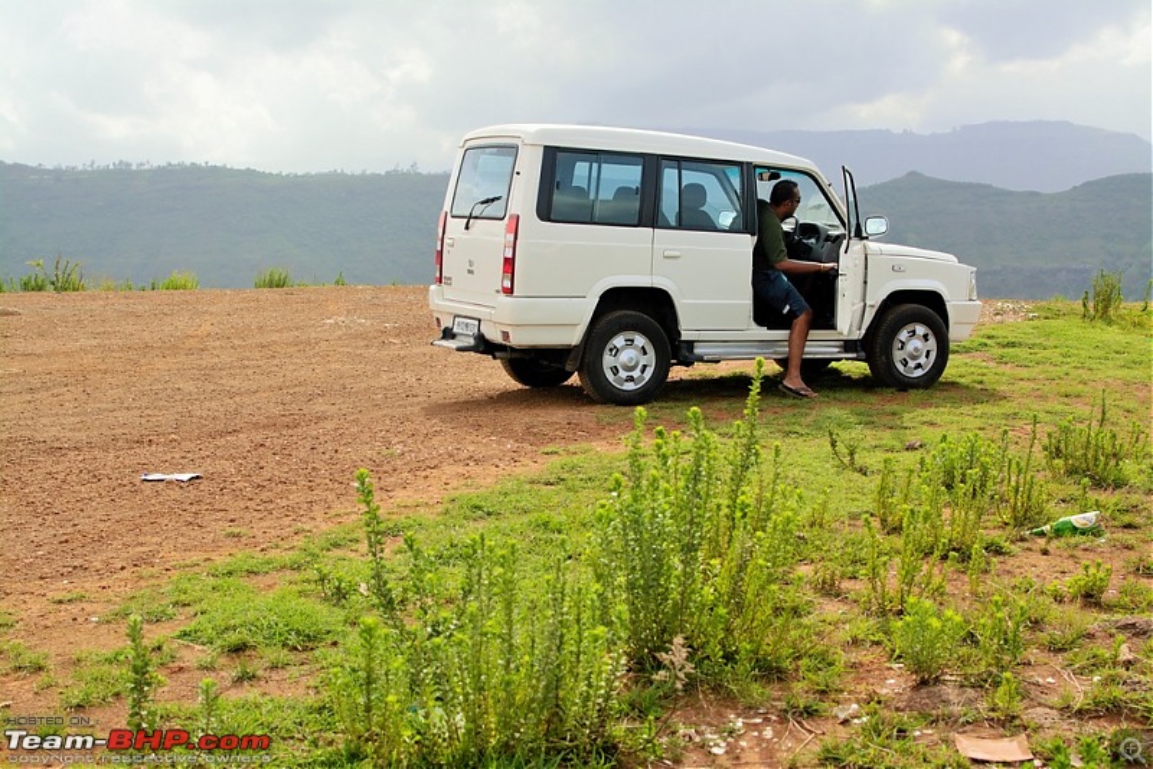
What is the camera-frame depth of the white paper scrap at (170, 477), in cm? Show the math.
Edge pixels: (140, 478), (201, 477)
Actual size across the view ≈ 39.4 cm
Size in pixels = √((201 - 140)² + (478 - 477)²) = 61 px
Focal length ≈ 1220 px
Depth = focal length · actual size / size in pixels = 1220 · 39.4 / 61 = 788.0 cm
